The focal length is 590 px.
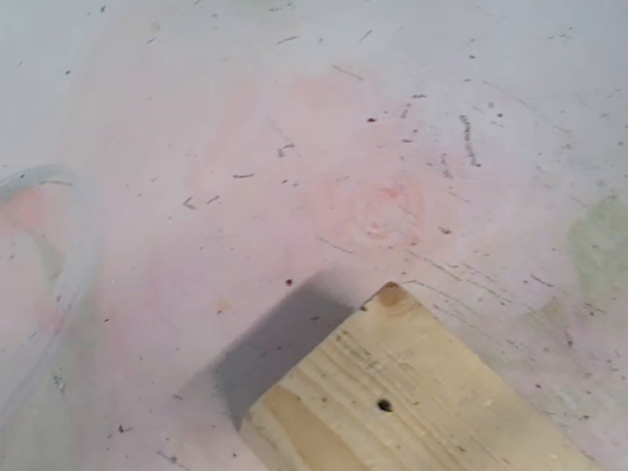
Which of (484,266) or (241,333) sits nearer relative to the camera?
(241,333)

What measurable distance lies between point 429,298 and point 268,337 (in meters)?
0.073

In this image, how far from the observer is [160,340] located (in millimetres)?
267

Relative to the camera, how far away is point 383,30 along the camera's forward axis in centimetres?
36.6

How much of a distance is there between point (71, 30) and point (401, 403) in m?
0.268

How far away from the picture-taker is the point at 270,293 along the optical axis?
0.941 ft

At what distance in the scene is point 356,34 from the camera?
36.3cm

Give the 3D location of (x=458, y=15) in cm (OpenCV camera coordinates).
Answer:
(6.8, -10.6, 37.6)

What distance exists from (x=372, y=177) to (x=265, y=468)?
145 mm

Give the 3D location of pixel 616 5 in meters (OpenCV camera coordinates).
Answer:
(0.140, -0.105, 0.388)

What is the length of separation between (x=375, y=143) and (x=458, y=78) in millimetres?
55

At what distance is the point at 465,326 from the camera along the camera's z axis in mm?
294

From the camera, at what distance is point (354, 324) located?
0.798 feet

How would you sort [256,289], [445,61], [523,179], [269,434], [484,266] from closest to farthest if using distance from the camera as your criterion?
[269,434] → [256,289] → [484,266] → [523,179] → [445,61]

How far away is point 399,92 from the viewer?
1.144ft

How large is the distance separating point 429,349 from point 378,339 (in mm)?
18

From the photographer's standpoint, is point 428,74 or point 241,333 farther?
point 428,74

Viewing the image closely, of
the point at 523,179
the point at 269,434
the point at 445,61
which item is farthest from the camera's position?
the point at 445,61

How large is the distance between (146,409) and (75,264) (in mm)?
79

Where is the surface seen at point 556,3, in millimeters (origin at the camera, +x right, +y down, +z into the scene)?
(114, -108, 386)

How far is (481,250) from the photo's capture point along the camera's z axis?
1.027 feet

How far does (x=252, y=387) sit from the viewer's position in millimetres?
264

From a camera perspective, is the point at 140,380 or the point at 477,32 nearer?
the point at 140,380
